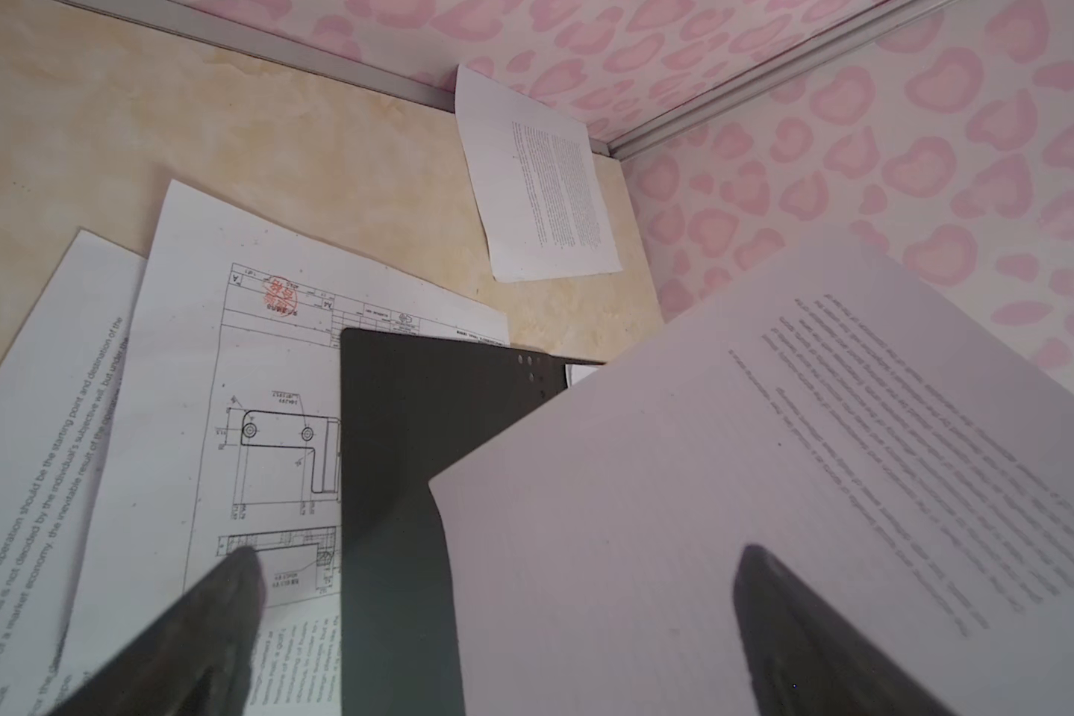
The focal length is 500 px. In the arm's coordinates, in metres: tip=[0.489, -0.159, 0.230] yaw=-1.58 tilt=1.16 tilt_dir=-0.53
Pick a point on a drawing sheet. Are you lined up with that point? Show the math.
Drawing sheet: at (222, 469)
Going straight down, the gripper lands at: (119, 564)
Error right in the picture ~ 0.035 m
Error up in the picture ~ 0.040 m
Picture right, in the arm's axes = (cos(yaw), sin(yaw)) = (cos(-1.58), sin(-1.58)) = (-0.009, -1.000)
Picture up, in the arm's axes = (-sin(yaw), cos(yaw)) = (1.000, -0.009)
Move = error right * picture right + error up * picture up = 0.035 * (-0.009, -1.000) + 0.040 * (1.000, -0.009) = (0.040, -0.035) m
New position = tip + move = (0.489, -0.159) + (0.040, -0.035) = (0.529, -0.194) m
Length of the move = sqrt(0.040**2 + (-0.035)**2) = 0.053 m
Lined up (within 0.02 m)? 0.053 >= 0.02, so no
